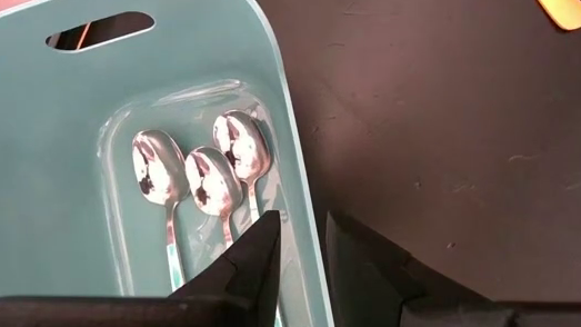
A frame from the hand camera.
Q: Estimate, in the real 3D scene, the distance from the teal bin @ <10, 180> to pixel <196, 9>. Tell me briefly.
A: Best guess: 158 mm.
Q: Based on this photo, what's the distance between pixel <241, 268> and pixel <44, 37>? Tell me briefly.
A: 172 mm or so.
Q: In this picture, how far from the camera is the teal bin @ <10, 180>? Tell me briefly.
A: Depth: 207 mm.
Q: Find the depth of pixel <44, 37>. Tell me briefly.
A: Roughly 169 mm.
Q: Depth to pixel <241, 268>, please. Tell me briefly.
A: I'd estimate 68 mm.
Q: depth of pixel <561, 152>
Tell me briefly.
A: It's 228 mm away.
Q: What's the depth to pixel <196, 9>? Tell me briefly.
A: 162 mm.
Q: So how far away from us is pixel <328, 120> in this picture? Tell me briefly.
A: 250 mm.
